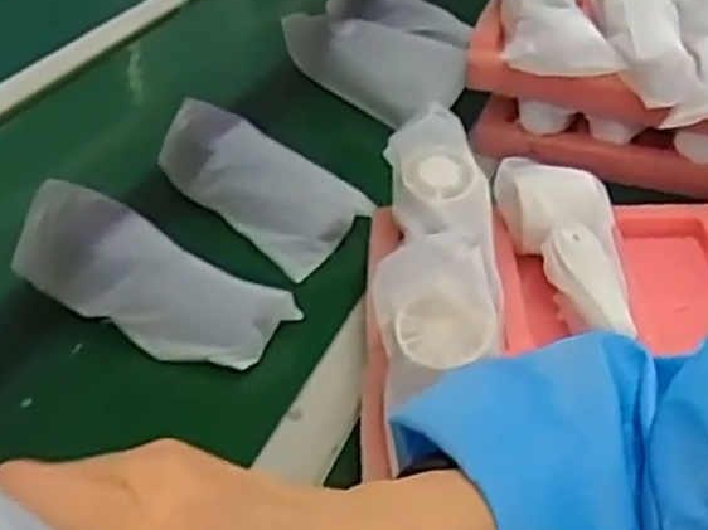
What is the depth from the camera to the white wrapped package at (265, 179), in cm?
71.0
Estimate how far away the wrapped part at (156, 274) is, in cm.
60.2
